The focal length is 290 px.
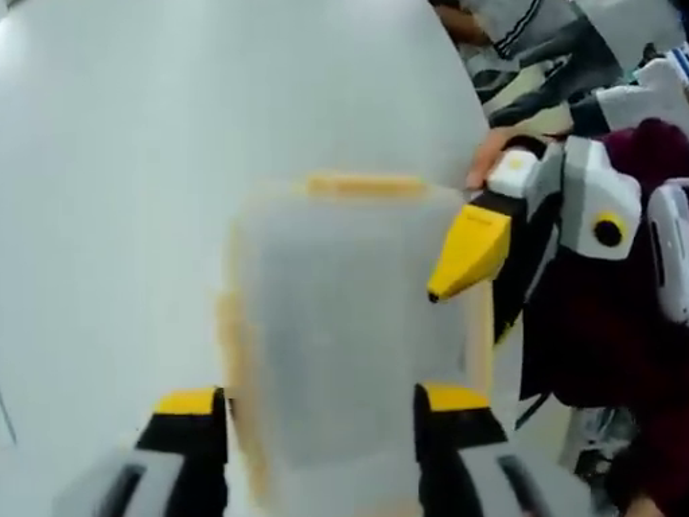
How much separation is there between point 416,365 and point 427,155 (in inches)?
7.26

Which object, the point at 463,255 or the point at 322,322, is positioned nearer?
the point at 463,255

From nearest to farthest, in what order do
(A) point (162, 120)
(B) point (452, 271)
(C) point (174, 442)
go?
(C) point (174, 442) < (B) point (452, 271) < (A) point (162, 120)

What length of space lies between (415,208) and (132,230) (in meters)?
0.221

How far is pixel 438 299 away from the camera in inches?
4.44

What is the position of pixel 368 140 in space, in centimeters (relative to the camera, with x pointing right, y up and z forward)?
(2.1, 9.8, 22.2)

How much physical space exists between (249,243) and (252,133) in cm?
8.4

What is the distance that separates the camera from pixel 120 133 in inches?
6.14

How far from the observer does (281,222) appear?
0.193m

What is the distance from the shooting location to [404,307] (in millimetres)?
219

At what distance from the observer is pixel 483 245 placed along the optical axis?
0.109 meters

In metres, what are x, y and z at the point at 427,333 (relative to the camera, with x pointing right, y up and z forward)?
(0.070, -0.062, 0.224)

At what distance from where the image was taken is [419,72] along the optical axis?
255mm

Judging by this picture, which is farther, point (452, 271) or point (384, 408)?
point (384, 408)

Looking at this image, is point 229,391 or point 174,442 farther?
point 229,391

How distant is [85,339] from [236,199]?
0.161m

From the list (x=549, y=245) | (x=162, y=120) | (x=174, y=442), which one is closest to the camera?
(x=174, y=442)

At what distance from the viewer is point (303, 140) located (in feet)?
0.669

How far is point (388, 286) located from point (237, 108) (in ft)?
0.602

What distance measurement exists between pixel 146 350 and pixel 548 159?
27.7cm

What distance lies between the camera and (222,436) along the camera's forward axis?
0.077m

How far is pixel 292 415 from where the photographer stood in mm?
183

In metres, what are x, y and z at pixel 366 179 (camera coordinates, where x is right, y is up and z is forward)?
(0.018, 0.062, 0.217)
